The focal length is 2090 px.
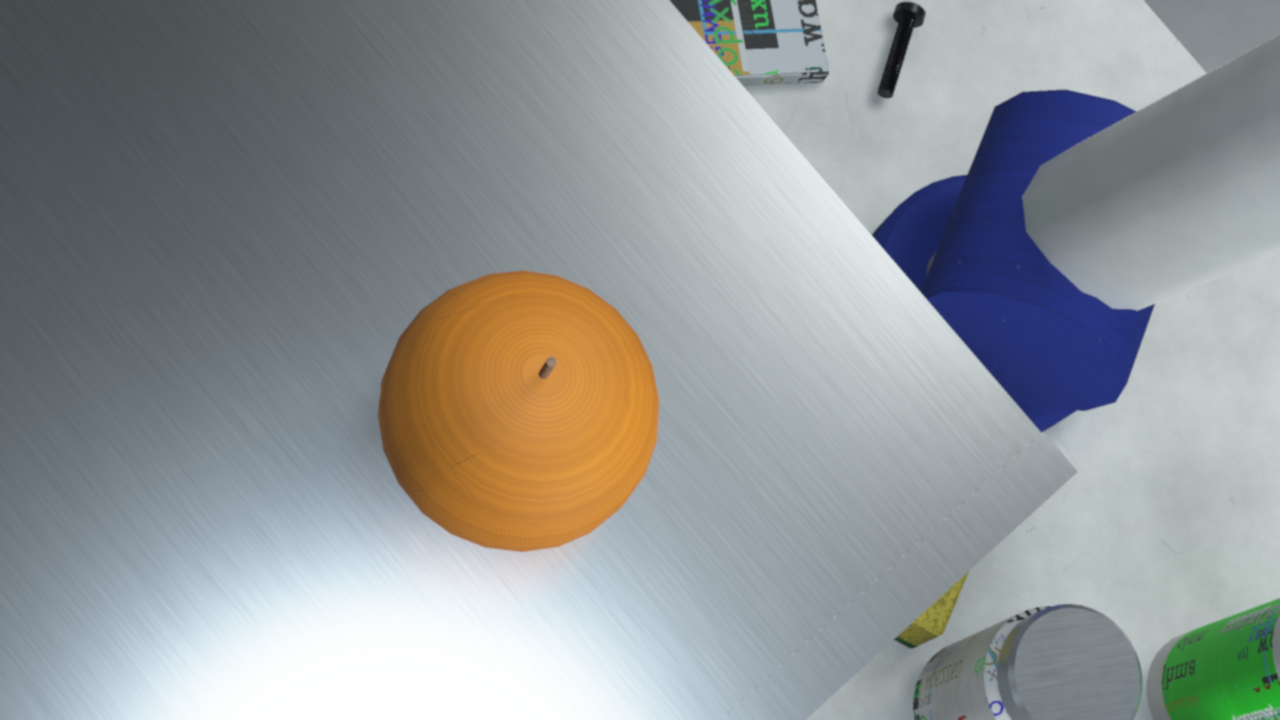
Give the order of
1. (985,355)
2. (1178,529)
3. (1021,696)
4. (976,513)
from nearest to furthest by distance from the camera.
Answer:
(976,513), (1021,696), (985,355), (1178,529)

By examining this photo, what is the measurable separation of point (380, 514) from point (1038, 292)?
36.5cm

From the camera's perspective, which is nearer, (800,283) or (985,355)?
(800,283)

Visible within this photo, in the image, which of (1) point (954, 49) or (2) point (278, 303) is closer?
(2) point (278, 303)

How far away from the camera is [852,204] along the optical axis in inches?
38.44

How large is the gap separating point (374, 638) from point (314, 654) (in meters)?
0.016

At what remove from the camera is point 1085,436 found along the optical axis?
969 millimetres

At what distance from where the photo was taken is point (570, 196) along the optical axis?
58.6 centimetres

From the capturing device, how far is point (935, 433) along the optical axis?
591 mm

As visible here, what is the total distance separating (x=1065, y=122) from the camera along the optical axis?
859mm

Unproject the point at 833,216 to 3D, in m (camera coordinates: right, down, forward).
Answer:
(0.056, -0.041, 0.603)

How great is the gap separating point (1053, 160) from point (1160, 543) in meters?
0.216

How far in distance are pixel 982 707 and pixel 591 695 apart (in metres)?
0.328

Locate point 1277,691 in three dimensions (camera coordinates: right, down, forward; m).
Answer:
(0.255, 0.133, 0.836)

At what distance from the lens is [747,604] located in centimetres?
56.3

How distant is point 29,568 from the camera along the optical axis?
522 mm

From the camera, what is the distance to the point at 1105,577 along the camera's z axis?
950mm
